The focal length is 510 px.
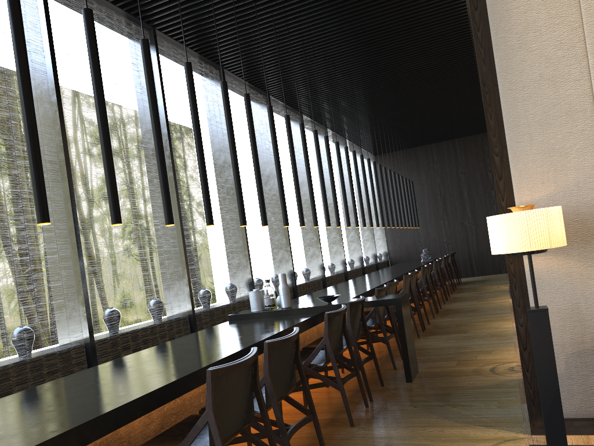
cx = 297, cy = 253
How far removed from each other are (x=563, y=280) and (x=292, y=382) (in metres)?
1.70

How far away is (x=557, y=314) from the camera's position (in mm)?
3005

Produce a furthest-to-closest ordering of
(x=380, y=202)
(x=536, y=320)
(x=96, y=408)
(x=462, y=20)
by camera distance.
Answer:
(x=380, y=202) → (x=462, y=20) → (x=536, y=320) → (x=96, y=408)

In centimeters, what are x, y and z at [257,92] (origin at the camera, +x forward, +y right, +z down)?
(817, -62, -256)

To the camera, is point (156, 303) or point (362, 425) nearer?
point (362, 425)

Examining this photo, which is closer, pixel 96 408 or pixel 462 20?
pixel 96 408

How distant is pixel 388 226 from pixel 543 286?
7152 millimetres

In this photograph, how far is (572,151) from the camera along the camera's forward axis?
2.94 meters

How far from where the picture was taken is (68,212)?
4210 mm

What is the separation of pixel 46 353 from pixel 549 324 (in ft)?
11.4

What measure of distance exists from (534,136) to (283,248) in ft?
18.2

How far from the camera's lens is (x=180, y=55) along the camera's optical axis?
251 inches

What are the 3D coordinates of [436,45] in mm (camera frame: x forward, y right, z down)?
(7274, 1976, -2949)

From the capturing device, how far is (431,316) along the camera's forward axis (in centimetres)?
831

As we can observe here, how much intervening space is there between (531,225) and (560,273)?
58 centimetres

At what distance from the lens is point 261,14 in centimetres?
568

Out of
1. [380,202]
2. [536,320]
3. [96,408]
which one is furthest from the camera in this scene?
[380,202]

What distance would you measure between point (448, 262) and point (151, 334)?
8637 millimetres

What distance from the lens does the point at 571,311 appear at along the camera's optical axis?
9.77 feet

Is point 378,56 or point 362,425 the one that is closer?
point 362,425

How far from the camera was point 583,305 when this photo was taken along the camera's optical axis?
2.95 m

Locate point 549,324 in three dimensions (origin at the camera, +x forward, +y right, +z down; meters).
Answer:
(2.71, 1.33, 0.37)

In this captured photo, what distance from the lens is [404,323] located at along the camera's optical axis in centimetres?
460
